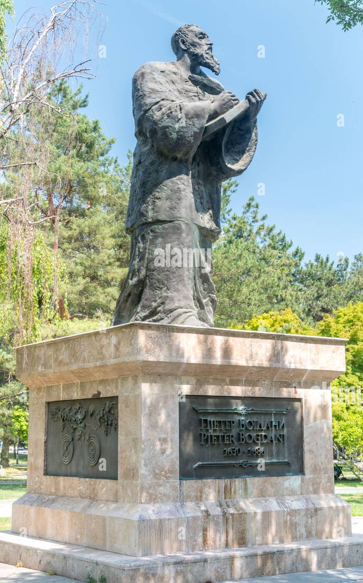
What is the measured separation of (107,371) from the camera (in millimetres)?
6513

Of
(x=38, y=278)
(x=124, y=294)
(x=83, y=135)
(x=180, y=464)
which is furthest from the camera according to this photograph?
(x=83, y=135)

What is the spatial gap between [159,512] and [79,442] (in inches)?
55.7

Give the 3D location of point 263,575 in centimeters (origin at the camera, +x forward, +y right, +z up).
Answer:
(608, 67, -233)

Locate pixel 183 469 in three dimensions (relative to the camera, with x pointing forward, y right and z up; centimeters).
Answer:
(626, 2, -150)

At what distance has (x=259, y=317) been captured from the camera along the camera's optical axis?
27.4m

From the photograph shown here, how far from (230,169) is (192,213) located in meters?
0.76

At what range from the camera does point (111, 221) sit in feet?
88.6

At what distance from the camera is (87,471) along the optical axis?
270 inches

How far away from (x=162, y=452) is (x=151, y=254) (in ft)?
6.46

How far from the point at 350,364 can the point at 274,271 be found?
348 inches

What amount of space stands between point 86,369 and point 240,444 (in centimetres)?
155

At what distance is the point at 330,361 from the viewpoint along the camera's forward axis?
7334 millimetres

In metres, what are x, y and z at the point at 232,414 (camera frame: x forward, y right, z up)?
(6.63, 0.46, -1.10)

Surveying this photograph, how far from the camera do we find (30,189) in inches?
311

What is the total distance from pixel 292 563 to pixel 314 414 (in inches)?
59.8

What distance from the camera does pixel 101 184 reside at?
2674cm

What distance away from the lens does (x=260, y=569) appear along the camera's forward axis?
6091 millimetres

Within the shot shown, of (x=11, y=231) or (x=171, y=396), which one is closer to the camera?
(x=171, y=396)

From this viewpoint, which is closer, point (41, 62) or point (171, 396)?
point (171, 396)

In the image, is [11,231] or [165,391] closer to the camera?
[165,391]

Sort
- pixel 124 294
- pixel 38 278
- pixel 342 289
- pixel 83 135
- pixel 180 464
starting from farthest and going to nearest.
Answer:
1. pixel 342 289
2. pixel 83 135
3. pixel 38 278
4. pixel 124 294
5. pixel 180 464

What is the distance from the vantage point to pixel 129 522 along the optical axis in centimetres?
586
